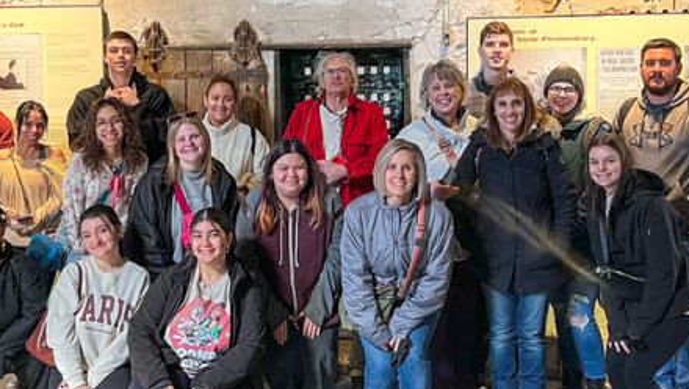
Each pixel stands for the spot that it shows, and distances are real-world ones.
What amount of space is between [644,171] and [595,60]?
1692 mm

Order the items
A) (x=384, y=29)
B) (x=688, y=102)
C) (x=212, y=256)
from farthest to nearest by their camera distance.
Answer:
(x=384, y=29), (x=688, y=102), (x=212, y=256)

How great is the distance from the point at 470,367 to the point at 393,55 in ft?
6.85

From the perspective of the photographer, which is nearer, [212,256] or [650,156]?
[212,256]

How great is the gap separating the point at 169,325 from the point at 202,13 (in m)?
2.57

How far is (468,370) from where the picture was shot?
5.35m

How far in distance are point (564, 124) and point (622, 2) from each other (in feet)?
4.63

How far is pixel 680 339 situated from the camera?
4.50 m

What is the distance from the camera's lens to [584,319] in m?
5.00

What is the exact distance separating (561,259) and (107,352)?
211 centimetres

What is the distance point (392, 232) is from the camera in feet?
15.2

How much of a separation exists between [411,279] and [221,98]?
4.54 ft

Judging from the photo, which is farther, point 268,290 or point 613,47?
point 613,47

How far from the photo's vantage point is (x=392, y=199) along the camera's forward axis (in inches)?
182

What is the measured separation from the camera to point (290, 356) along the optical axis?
15.8 feet

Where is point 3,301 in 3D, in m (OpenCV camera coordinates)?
(-1.61, 0.51, 4.80)

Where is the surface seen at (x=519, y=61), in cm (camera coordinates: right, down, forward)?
(102, -77, 617)

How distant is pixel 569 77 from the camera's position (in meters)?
5.21

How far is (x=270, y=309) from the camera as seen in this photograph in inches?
183

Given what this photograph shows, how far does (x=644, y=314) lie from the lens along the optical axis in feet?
14.7

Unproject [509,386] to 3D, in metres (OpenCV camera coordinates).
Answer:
(0.78, 0.90, 4.89)

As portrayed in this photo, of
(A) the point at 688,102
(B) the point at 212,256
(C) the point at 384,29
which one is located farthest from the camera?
(C) the point at 384,29

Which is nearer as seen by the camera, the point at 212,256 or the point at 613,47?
the point at 212,256
